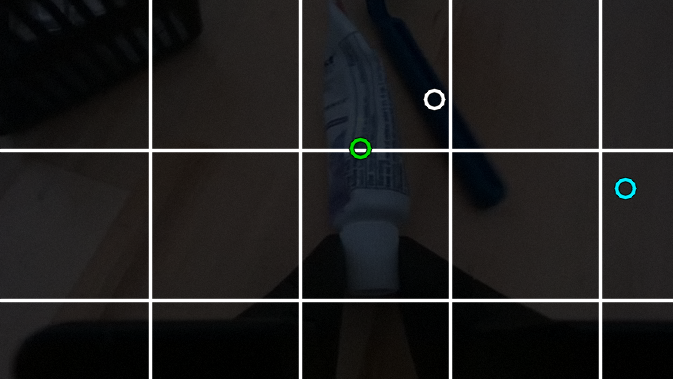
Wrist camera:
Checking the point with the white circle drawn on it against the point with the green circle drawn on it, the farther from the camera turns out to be the point with the white circle drawn on it.
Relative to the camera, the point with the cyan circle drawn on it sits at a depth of 0.122 meters.
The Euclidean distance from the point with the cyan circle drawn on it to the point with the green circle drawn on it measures 0.098 meters.
